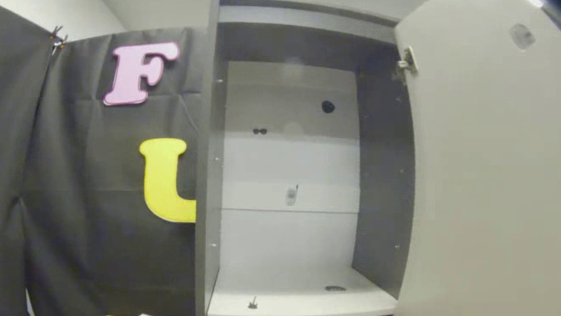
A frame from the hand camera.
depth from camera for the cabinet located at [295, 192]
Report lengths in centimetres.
The cabinet located at [295, 192] is at a depth of 71.7 cm.

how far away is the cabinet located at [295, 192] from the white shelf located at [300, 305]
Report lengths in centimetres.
The actual distance between the white shelf located at [300, 305] and the cabinet located at [295, 192] is close to 34.4 cm.

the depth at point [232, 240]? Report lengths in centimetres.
The range from the camera to point [232, 240] is 67.0 cm.

